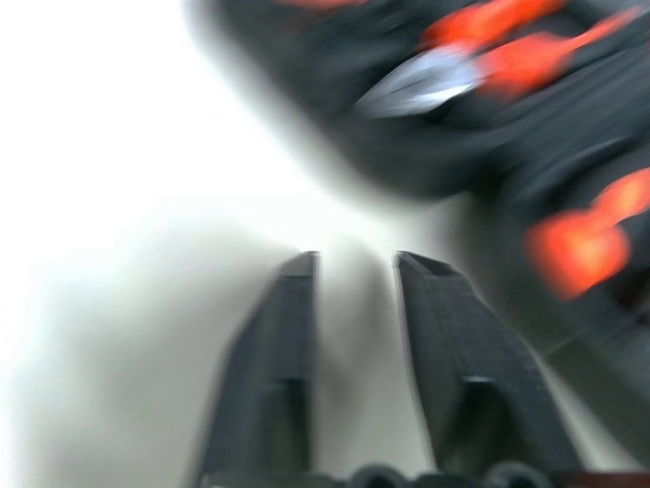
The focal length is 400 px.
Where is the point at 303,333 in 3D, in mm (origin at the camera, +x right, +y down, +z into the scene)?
(-4, 15, 65)

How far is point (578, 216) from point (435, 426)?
3.06 inches

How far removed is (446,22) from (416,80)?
40mm

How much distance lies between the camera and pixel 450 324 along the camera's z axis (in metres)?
0.066

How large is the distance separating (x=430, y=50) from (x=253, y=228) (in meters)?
0.088

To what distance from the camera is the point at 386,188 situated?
0.424 feet

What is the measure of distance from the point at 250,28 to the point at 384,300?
0.111 m

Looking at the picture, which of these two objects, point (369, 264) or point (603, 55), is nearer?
point (369, 264)

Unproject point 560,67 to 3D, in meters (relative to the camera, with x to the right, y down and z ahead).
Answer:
(0.083, -0.062, 0.140)

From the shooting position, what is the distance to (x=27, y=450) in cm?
8.1

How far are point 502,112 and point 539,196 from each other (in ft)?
0.123

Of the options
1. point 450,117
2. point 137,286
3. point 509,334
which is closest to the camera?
point 509,334

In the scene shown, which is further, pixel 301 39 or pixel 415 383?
pixel 301 39

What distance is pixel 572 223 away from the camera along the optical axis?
11.0 centimetres

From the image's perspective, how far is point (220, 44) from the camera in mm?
153

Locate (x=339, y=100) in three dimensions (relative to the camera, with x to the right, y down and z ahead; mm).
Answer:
(4, -45, 125)

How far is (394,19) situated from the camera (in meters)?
0.146

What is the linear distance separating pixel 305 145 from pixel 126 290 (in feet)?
0.231

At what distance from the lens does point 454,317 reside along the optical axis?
67 millimetres

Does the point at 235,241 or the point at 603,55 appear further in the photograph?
the point at 603,55

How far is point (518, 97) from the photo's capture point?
0.131 metres

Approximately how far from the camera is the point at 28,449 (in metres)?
0.081

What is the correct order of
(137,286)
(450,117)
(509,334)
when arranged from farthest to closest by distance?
1. (450,117)
2. (137,286)
3. (509,334)
